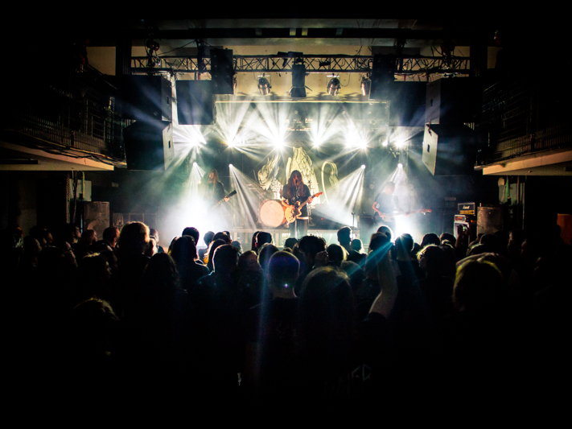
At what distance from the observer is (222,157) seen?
12710mm

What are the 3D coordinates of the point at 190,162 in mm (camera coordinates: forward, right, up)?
(11926, -3334, 1822)

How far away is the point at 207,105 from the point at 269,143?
20.2ft

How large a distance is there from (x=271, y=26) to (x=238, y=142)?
580 centimetres

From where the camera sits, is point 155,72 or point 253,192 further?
point 253,192

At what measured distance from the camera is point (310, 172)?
42.1 ft

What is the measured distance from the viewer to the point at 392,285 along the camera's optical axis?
2189 mm

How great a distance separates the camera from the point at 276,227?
10576 mm

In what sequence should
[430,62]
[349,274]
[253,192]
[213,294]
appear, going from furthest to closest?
[253,192]
[430,62]
[349,274]
[213,294]

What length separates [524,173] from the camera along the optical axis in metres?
6.82

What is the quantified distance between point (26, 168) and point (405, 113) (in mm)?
7353

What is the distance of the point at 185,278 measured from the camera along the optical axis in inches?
108

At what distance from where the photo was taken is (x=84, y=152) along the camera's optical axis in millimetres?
5602

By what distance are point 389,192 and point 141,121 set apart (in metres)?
7.79

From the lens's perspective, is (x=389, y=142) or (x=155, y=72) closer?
(x=155, y=72)

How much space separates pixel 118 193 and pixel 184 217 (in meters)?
2.03

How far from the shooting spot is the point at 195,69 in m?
7.55

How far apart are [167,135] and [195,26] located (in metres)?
3.03

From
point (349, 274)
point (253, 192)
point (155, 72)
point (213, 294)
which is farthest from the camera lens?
point (253, 192)

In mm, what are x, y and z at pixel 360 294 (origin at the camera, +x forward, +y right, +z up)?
(2573, 559, -595)

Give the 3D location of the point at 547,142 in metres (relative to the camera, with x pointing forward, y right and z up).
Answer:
(5.05, 3.81, 1.04)

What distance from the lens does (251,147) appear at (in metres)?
12.9

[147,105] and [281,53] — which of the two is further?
[281,53]
